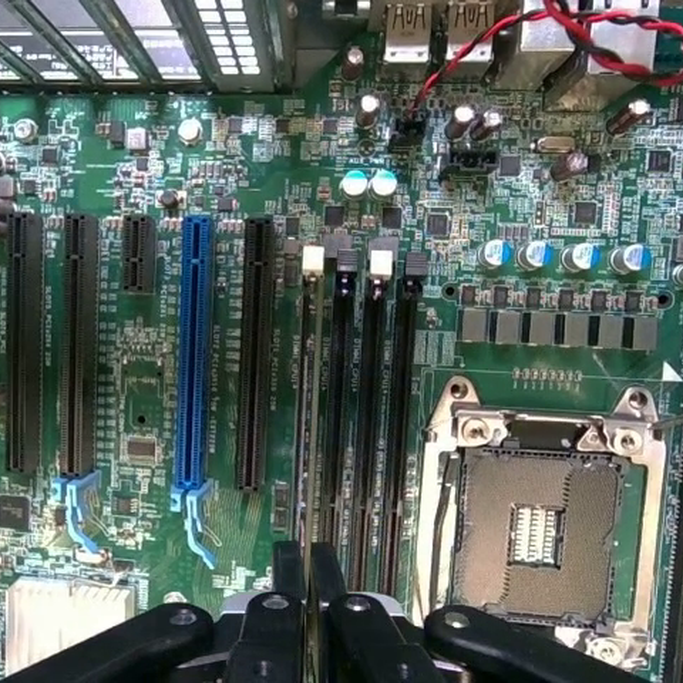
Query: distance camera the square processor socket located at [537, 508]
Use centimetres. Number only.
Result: 18.5
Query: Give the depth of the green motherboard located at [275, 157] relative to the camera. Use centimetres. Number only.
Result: 18.7
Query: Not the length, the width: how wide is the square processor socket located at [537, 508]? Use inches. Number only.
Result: 1.9
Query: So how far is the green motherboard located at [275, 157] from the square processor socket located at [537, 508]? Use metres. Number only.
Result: 0.146
